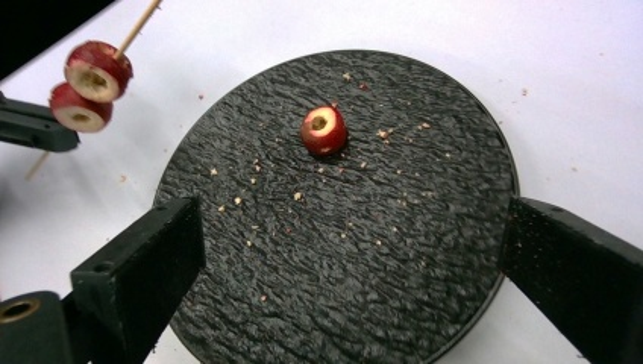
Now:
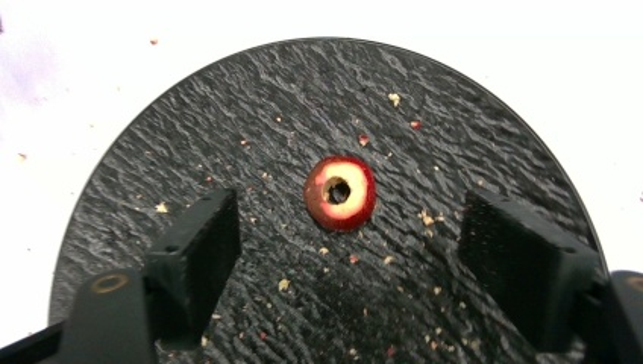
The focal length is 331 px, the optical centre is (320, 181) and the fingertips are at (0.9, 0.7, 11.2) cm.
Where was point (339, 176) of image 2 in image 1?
[319, 115]
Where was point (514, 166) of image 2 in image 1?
[426, 87]
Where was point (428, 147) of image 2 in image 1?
[373, 96]
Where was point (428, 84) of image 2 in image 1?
[364, 63]
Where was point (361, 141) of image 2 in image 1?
[332, 104]
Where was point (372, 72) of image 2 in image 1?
[330, 66]
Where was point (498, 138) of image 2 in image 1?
[412, 76]
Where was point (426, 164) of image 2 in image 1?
[375, 105]
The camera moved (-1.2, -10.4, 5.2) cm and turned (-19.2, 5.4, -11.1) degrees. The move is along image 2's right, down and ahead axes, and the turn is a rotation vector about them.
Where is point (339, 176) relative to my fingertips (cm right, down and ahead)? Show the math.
Match in image 1: (319, 115)
Lens distortion: small
Corrected for the turn = (319, 115) rotated by (19.2, -5.4, 11.1) degrees = (312, -16)
Parallax in y = -16 − 176 = -192 px
Pixels from centre = -16 − 181 = -197 px
Depth = (focal length × move down − pixels from centre × move ahead) ÷ parallax = (331 × (-10.4) − (-197) × 5.2) ÷ (-192) = (-3442.4 − (-1024.4)) ÷ (-192) = -2418 ÷ (-192) = 12.6 cm
Right of the camera = (x − centre x) × depth ÷ focal length = (339 − 320) × 12.6 ÷ 331 = 0.7 cm
Down from the camera = (y − centre y) × depth ÷ focal length = (176 − 181) × 12.6 ÷ 331 = -0.2 cm
From the fingertips = (right, down, depth) − fingertips = (0.7, -0.2, 12.6) − (0.9, 0.7, 11.2) = (-0.2, -0.9, 1.4) cm
Between the fingers? no
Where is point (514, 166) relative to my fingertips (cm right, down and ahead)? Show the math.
Match in image 1: (426, 87)
Lens distortion: small
Corrected for the turn = (426, 87) rotated by (19.2, -5.4, 11.1) degrees = (436, -21)
Parallax in y = -21 − 166 = -187 px
Pixels from centre = -21 − 181 = -202 px
Depth = (focal length × move down − pixels from centre × move ahead) ÷ parallax = (331 × (-10.4) − (-202) × 5.2) ÷ (-187) = (-3442.4 − (-1050.4)) ÷ (-187) = -2392 ÷ (-187) = 12.8 cm
Right of the camera = (x − centre x) × depth ÷ focal length = (514 − 320) × 12.8 ÷ 331 = 7.5 cm
Down from the camera = (y − centre y) × depth ÷ focal length = (166 − 181) × 12.8 ÷ 331 = -0.6 cm
From the fingertips = (right, down, depth) − fingertips = (7.5, -0.6, 12.8) − (0.9, 0.7, 11.2) = (6.6, -1.3, 1.6) cm
Between the fingers? no
